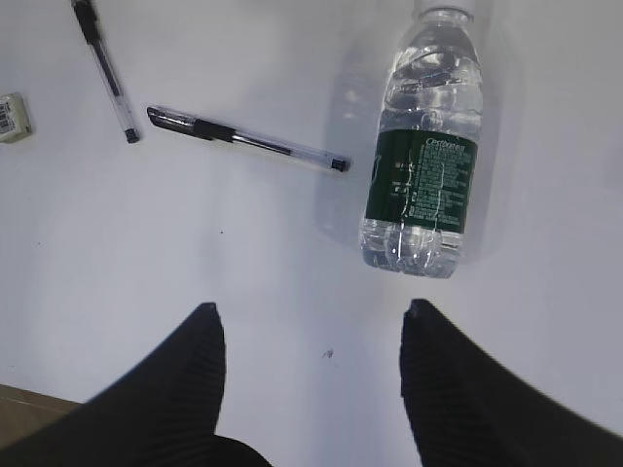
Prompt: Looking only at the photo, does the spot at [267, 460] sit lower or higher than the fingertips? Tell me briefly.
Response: The spot at [267, 460] is lower in the photo.

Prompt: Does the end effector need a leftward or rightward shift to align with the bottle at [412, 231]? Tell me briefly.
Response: Right, I think.

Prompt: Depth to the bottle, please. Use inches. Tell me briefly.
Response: About 10.6 in.

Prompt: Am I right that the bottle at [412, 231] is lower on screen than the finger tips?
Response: No.

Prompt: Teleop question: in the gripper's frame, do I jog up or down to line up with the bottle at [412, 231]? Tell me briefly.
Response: It's down in the gripper's frame.

